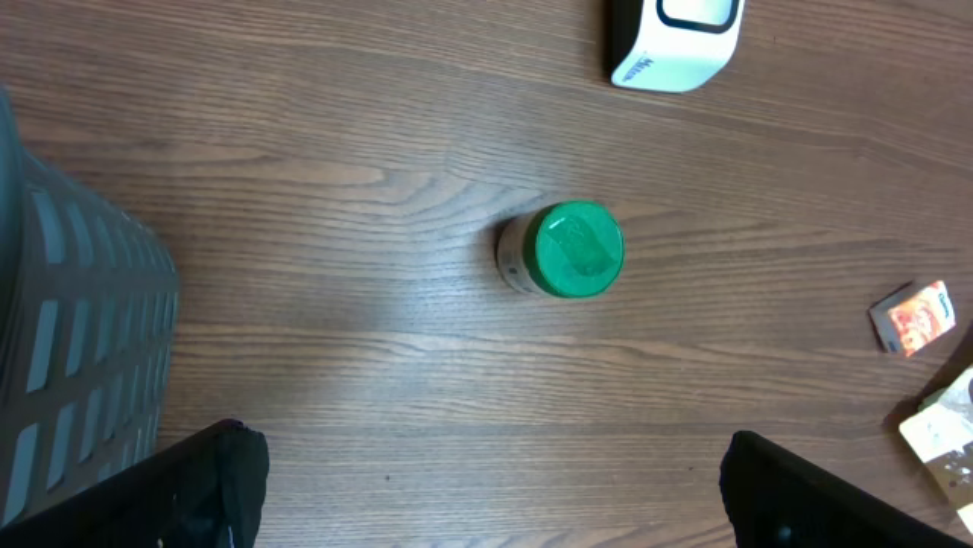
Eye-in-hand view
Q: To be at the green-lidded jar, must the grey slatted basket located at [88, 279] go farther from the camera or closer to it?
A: farther
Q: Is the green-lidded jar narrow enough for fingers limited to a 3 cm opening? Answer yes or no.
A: No
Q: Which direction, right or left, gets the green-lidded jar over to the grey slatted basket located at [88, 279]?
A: left
